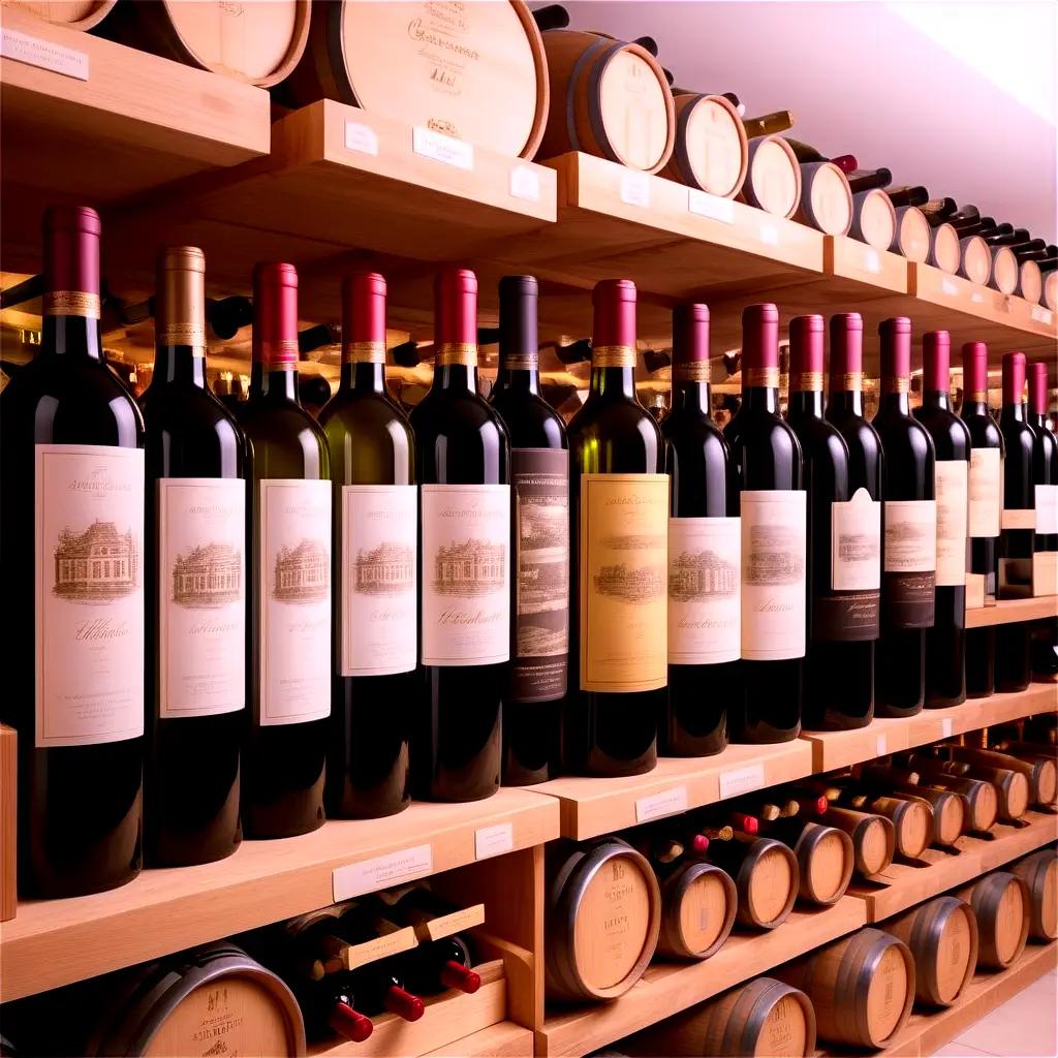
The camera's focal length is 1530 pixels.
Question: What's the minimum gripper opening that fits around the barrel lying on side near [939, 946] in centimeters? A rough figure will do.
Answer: 9 cm.

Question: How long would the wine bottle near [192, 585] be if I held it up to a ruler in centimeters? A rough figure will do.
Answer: 30 cm.

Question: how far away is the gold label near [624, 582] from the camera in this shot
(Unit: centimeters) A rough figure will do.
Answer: 91 cm.

